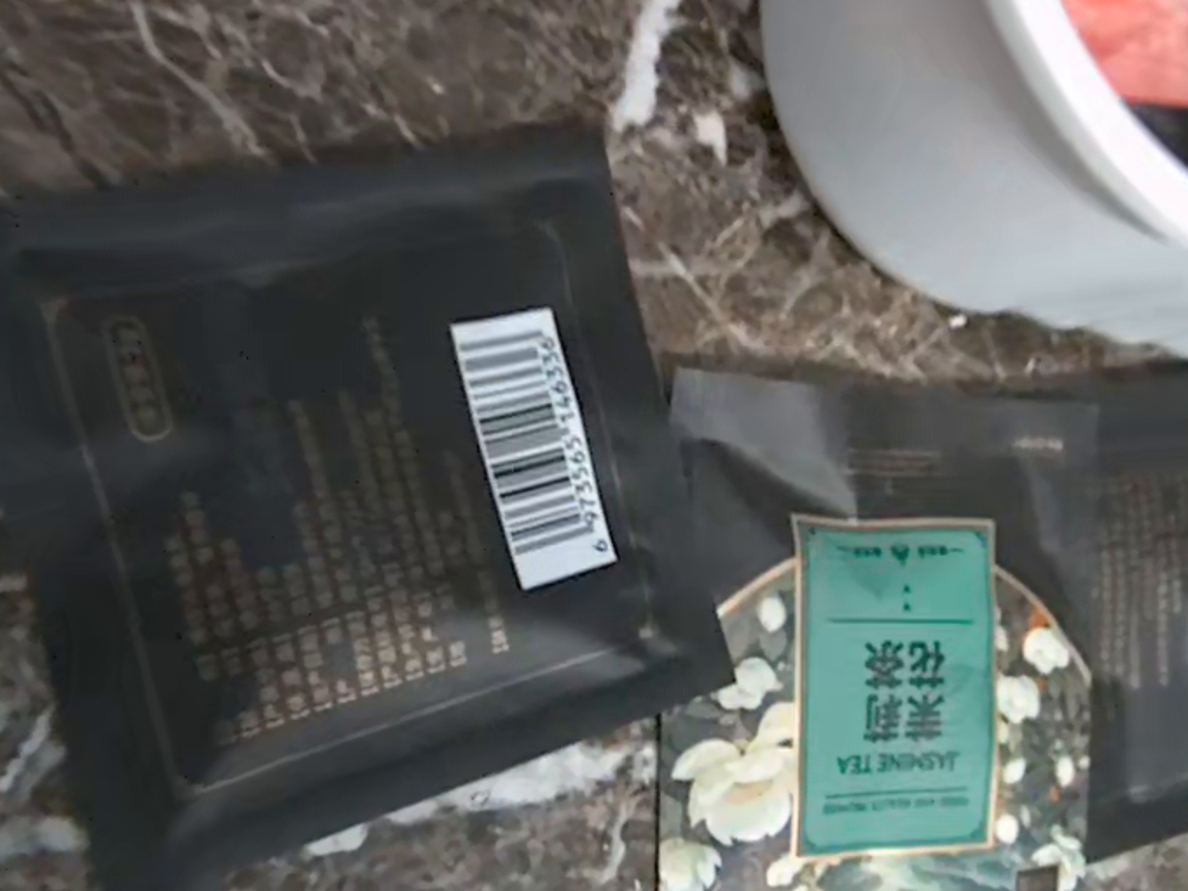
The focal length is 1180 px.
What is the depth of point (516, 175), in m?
0.17
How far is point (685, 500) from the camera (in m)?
0.18
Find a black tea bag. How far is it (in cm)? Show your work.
Position in the image: (313, 381)
Opposite edges: (23, 560), (654, 367)
Span in pixels = √((654 − 23)² + (560 − 367)²) = 660 px
True span ≈ 8.6 cm
Depth = focal length × true span / span in pixels = 1180 × 8.6 / 660 = 15.4 cm
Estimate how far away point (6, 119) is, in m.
0.14
